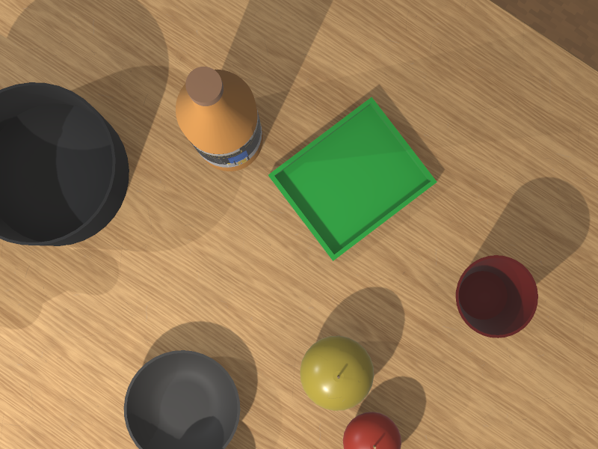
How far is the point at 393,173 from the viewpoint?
1079 millimetres

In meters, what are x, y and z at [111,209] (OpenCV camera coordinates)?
(-0.205, -0.016, 1.040)

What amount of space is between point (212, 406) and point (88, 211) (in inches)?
10.23

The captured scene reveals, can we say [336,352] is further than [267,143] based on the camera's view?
No

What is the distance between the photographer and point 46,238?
1073 millimetres

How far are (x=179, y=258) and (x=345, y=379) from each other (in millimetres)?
236

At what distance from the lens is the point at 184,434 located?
1.061 meters

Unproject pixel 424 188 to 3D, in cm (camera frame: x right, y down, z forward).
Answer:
(14.1, -4.1, 106.7)

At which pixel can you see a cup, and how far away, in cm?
(496, 296), 107.0 cm

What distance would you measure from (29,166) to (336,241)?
357mm

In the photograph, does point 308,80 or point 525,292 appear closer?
point 525,292

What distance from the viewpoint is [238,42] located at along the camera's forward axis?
109.0cm

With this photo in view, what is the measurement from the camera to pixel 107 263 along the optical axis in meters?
1.076

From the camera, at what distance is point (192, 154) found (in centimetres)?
108.3

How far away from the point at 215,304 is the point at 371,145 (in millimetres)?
251

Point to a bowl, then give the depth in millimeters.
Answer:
[182,403], 1063 millimeters

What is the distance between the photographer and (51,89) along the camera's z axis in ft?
3.297

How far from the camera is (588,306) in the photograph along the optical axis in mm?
1074
